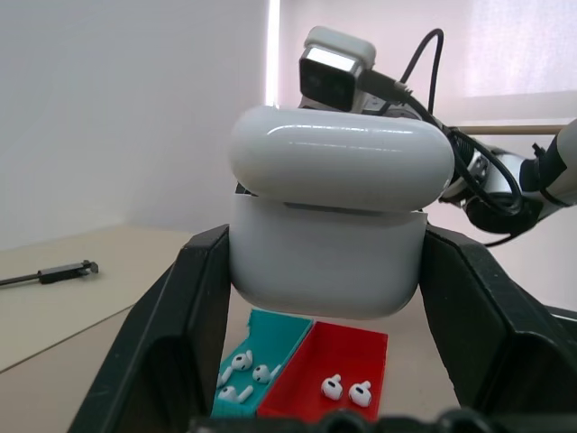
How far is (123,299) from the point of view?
0.458m

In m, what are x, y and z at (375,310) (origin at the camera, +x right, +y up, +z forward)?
(0.022, -0.023, 0.090)

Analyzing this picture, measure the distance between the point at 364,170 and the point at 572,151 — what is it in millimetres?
329

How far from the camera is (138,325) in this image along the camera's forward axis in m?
0.064

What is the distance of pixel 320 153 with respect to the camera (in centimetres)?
7.7

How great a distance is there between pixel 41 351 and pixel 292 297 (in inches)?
14.04

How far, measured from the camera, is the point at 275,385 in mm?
256

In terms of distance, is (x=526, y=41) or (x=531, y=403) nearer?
(x=531, y=403)

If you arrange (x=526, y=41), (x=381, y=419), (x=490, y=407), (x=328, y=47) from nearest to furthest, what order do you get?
(x=381, y=419)
(x=490, y=407)
(x=328, y=47)
(x=526, y=41)

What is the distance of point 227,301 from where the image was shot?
0.095 meters

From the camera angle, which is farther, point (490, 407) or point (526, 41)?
point (526, 41)

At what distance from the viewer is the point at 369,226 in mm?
89

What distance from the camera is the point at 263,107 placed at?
0.082 m

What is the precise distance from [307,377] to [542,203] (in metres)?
0.278

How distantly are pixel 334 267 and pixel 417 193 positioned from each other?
2.7 centimetres

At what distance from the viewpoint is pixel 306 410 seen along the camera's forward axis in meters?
0.266

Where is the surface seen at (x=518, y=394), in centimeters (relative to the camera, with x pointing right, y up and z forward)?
(4.2, -3.2, 6.4)

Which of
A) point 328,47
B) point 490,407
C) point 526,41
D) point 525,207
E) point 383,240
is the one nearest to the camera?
point 490,407

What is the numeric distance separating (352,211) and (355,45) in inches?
6.62

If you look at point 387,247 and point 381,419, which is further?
point 387,247

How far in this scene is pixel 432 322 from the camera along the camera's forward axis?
0.286ft

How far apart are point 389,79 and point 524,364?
0.205m

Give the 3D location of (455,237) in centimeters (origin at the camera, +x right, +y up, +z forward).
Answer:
(4.0, -0.5, 8.5)
